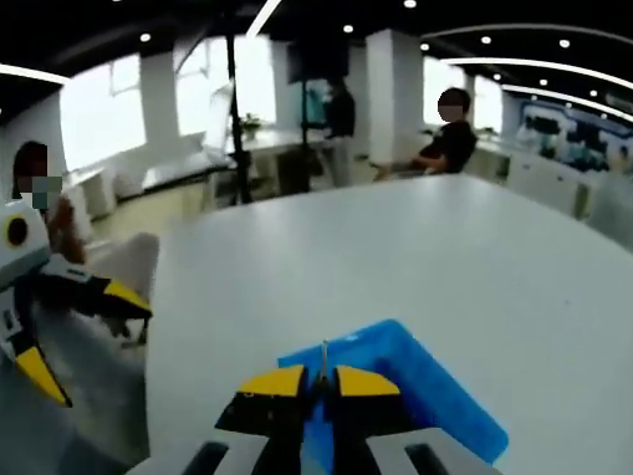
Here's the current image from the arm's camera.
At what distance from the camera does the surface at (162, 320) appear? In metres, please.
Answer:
0.310 m or so.
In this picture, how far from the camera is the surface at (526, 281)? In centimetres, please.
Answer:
Estimated at 34.6 cm.
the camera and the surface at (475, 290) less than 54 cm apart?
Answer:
yes
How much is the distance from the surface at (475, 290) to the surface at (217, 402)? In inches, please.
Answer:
My estimate is 14.9 in.
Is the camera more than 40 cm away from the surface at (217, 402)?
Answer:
no
